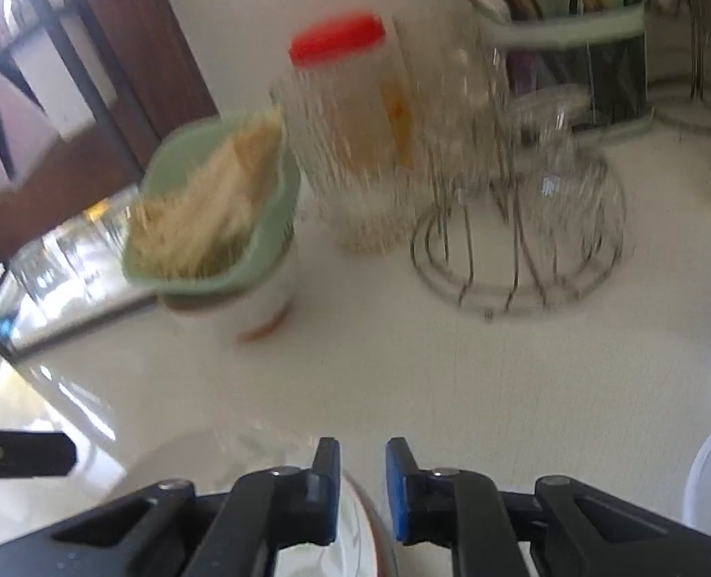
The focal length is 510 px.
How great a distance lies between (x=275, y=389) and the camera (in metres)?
0.352

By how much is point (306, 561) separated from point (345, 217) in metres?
0.271

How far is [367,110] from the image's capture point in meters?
0.398

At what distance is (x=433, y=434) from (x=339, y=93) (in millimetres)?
284

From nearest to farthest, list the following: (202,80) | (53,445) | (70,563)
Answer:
(70,563) < (53,445) < (202,80)

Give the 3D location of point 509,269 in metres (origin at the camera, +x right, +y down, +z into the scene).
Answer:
(0.114, -0.015, 0.364)

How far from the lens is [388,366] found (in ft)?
1.105

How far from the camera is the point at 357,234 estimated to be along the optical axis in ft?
1.379

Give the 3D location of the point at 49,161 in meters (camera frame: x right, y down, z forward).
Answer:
(-0.307, -0.134, 0.432)

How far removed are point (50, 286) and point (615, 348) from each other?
1.913 ft

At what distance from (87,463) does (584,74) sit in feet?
1.822

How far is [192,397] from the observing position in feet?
1.223

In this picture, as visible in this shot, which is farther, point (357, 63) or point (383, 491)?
point (357, 63)

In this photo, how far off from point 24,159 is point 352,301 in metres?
0.333

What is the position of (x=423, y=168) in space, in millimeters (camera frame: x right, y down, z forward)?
(51, -91, 373)

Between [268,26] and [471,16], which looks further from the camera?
[268,26]

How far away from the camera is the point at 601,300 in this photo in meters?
0.320

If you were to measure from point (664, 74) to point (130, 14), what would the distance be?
1.977 feet

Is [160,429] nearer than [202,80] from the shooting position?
Yes

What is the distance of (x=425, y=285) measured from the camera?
382mm

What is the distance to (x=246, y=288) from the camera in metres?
0.333

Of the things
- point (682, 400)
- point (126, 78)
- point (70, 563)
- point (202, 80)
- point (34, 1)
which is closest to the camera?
point (70, 563)

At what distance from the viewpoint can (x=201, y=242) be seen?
0.333 metres
